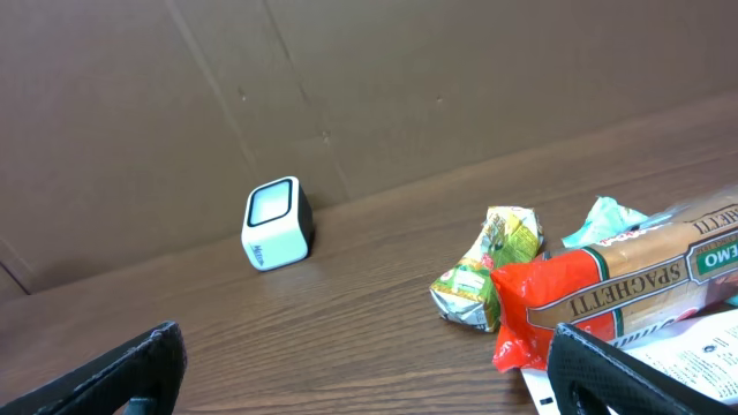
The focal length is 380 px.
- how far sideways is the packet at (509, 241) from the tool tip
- 133mm to the right
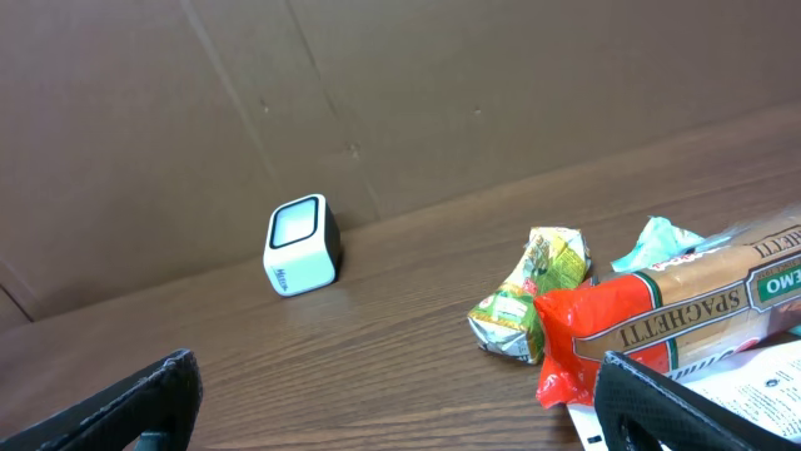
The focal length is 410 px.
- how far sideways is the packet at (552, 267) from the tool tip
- 134mm to the right
